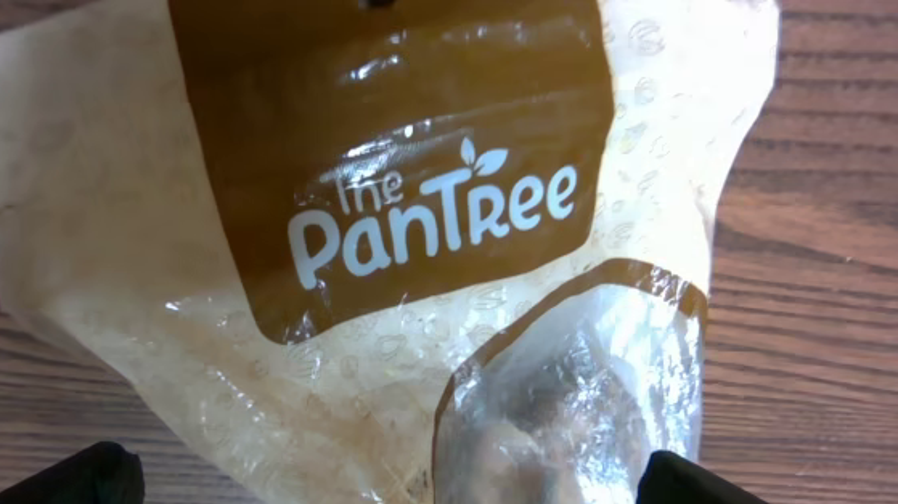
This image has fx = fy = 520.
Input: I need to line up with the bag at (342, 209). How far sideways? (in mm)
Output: left: 8 mm
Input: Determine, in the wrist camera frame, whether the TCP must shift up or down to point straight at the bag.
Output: up
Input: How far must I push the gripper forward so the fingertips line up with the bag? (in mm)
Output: 34 mm
